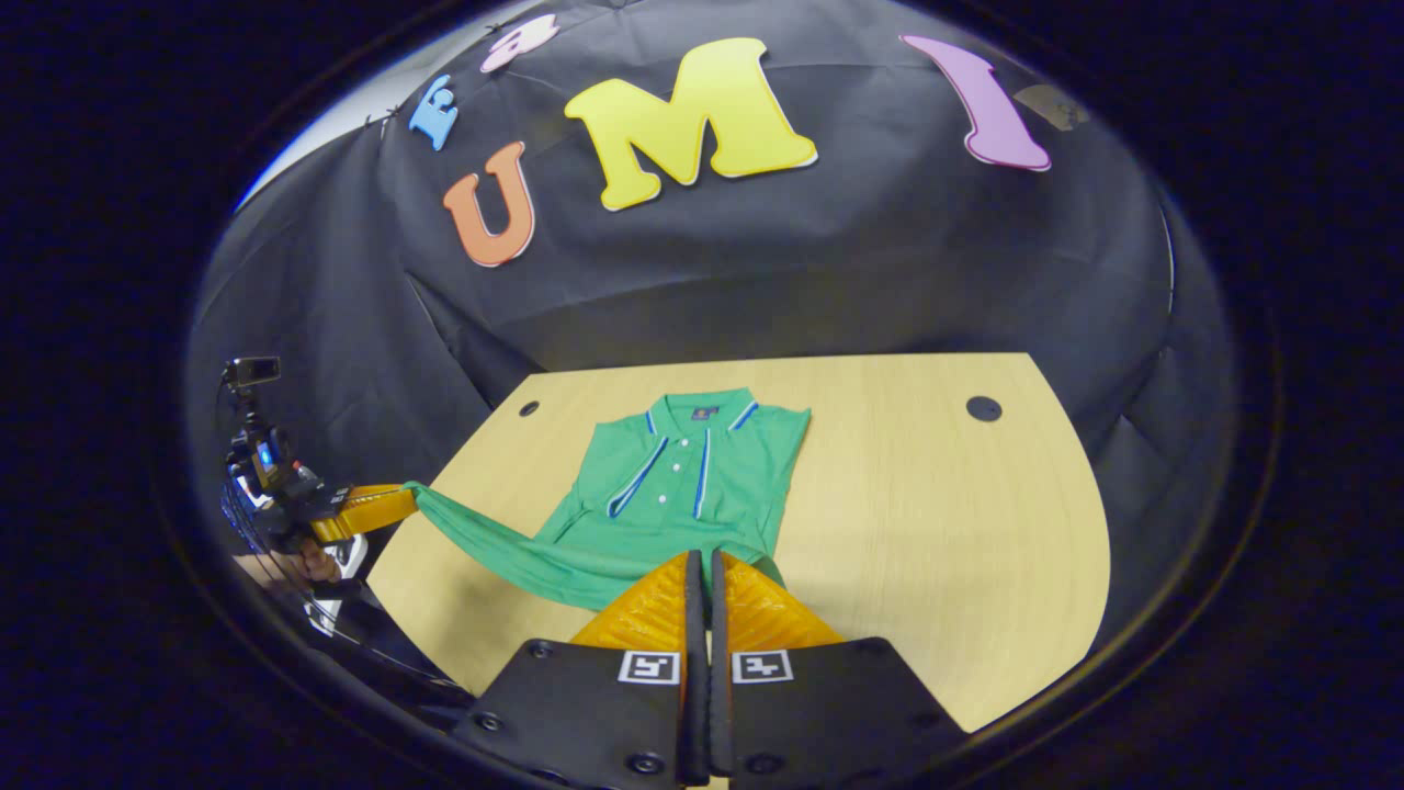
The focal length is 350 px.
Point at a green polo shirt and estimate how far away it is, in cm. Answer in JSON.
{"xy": [680, 489], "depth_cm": 42.6}
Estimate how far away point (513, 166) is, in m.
0.451
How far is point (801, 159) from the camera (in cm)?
34.7
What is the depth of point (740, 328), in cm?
59.0
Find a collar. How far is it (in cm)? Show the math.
Pixel: (733, 402)
Opposite edges: (645, 418), (753, 409)
Apparent size = sqrt((753 - 645)^2 + (418 - 409)^2) = 108 px
Actual size: about 17.3 cm
Depth = focal length * actual size / apparent size = 350 * 17.3 / 108 = 56.1 cm
